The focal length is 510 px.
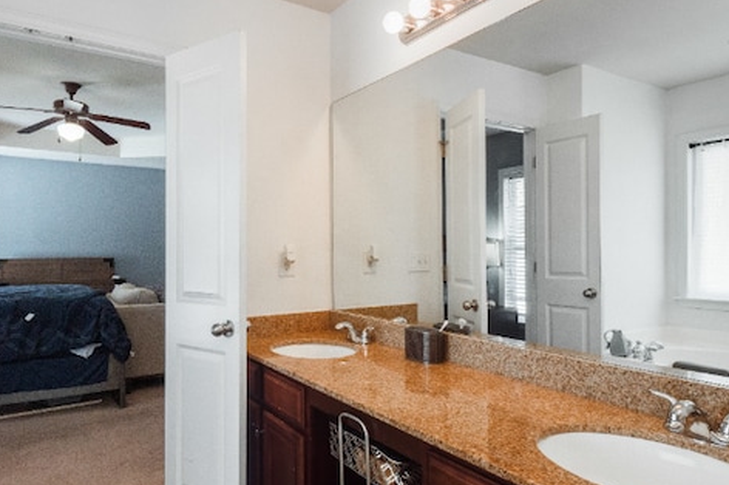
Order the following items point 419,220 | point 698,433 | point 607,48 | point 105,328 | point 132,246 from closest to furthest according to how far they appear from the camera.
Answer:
point 698,433, point 607,48, point 419,220, point 105,328, point 132,246

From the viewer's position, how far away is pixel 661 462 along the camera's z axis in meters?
1.15

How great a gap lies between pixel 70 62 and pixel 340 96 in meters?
2.53

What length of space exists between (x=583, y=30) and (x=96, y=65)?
3708 mm

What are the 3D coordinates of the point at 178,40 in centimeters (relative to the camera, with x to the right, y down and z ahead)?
(-85, -91, 226)

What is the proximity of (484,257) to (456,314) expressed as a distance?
0.30 m

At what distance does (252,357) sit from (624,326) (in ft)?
4.38

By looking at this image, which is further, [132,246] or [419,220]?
[132,246]

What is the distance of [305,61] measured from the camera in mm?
2655

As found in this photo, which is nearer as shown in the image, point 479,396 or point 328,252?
point 479,396

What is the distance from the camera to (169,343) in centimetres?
212

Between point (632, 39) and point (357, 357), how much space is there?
142 centimetres

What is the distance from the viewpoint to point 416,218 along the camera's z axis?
2305 mm

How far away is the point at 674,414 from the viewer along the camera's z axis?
1211 mm

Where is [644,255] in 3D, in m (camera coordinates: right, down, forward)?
(0.75, 0.03, 1.42)

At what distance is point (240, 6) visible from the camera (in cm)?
244

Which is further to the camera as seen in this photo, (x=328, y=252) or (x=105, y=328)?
(x=105, y=328)

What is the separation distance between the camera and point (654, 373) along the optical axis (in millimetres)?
1357

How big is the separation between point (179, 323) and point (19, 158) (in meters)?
5.91

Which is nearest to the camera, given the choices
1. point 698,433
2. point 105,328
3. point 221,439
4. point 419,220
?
point 698,433

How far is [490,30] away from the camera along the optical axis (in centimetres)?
181

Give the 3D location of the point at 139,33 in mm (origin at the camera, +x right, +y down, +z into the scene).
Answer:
(-977, -908, 2158)

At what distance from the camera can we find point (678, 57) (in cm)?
135
